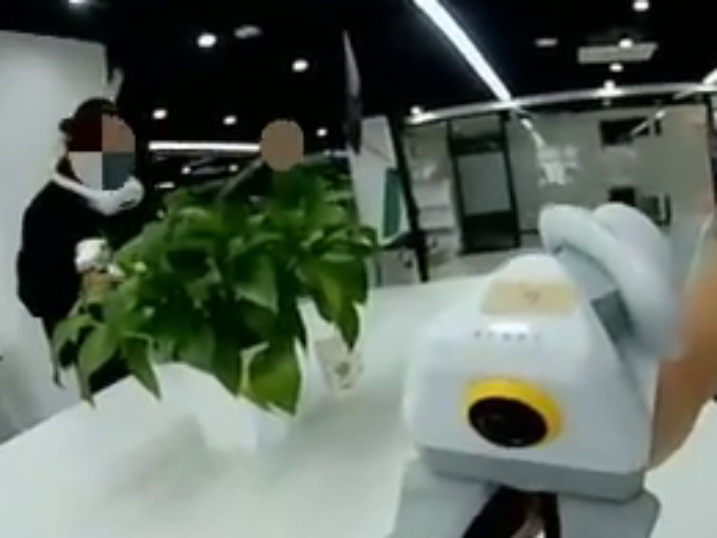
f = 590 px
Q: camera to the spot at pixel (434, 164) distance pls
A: About 5.606 metres
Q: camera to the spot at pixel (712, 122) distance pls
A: About 4.955 metres
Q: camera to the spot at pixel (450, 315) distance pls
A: About 0.156 metres
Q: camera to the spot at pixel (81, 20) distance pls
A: About 3.321 metres
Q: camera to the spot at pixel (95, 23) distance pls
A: About 3.429 metres
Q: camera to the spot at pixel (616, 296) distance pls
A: About 0.151 metres
